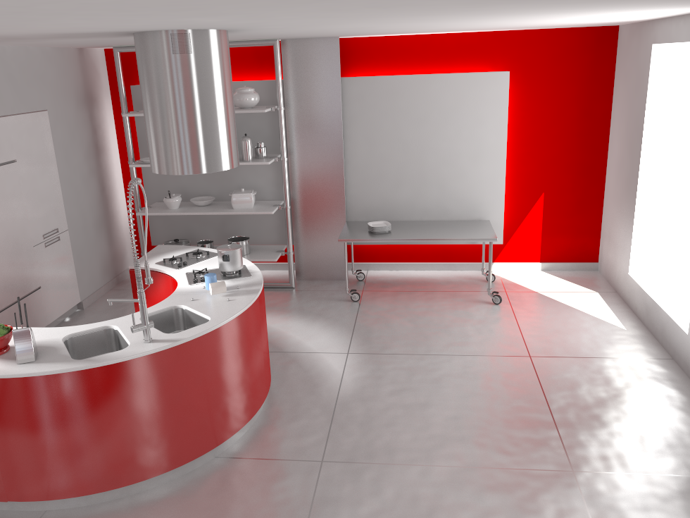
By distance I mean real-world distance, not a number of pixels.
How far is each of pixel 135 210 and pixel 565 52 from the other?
483 cm

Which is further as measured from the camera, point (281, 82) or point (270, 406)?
point (281, 82)

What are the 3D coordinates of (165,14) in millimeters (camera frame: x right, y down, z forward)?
(-831, -1128, 2874)

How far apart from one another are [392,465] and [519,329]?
7.58ft

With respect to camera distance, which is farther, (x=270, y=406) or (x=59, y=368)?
(x=270, y=406)

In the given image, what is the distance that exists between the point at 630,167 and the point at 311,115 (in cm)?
319

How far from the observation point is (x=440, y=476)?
3.70 metres

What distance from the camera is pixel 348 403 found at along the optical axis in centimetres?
453

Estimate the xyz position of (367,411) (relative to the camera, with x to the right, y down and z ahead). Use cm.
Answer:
(16, 108, 441)

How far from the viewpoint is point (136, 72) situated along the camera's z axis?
22.9 ft

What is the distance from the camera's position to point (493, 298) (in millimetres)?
6198

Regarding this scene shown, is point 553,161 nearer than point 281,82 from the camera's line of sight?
No

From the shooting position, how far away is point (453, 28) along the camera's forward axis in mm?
5508

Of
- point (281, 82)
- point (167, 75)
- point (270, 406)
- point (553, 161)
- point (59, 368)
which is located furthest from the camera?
point (553, 161)

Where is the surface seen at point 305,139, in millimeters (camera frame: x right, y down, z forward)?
(-415, -1271, 6624)

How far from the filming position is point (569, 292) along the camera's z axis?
6.45m

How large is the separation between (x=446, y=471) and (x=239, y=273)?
6.63 feet

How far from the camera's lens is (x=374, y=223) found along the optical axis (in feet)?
21.3

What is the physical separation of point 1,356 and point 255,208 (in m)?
3.44

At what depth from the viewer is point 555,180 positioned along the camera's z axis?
6.83 meters

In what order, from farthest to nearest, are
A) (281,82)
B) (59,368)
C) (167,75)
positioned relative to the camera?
1. (281,82)
2. (167,75)
3. (59,368)

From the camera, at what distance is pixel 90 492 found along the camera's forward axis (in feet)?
11.5

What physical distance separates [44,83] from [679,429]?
5968 mm
